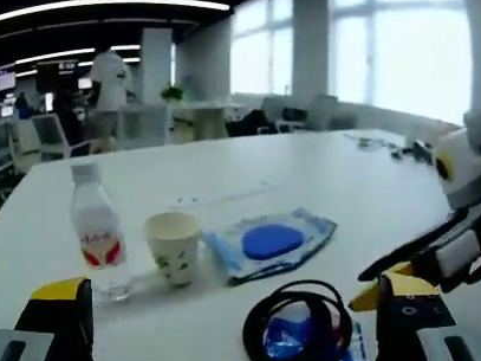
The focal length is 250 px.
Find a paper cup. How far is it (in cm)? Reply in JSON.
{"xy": [171, 246], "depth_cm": 27.2}
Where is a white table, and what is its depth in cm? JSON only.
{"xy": [214, 160], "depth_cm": 85.5}
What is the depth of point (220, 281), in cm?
31.6
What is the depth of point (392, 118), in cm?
208.1
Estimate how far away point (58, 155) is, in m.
1.903
